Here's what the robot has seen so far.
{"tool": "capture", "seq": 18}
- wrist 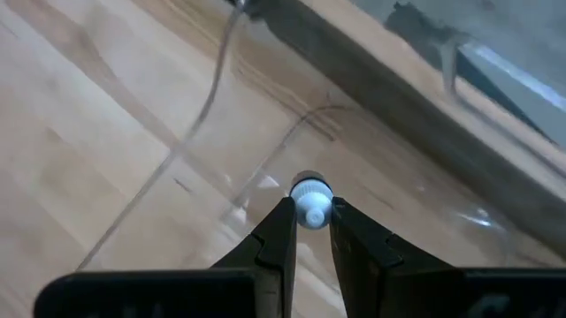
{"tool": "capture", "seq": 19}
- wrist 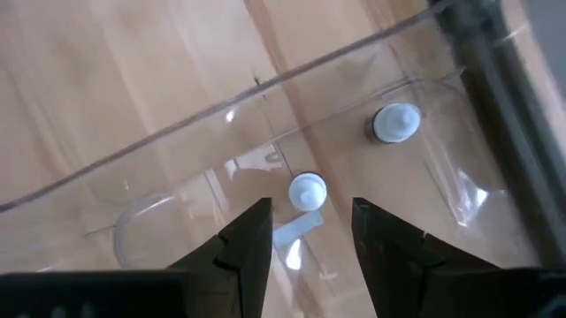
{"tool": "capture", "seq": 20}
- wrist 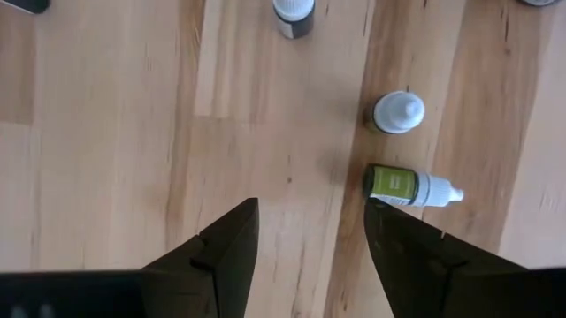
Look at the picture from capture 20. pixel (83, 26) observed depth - 16 cm
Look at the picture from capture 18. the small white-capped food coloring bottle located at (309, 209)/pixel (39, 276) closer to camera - the small white-capped food coloring bottle located at (309, 209)
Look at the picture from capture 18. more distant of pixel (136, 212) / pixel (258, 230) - pixel (136, 212)
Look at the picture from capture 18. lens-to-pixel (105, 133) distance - 19 cm
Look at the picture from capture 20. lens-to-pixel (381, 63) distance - 15 cm
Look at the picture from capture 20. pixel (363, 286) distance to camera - 16 cm
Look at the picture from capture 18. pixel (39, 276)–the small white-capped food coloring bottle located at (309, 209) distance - 20 cm
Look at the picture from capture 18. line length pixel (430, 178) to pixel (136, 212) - 18 cm
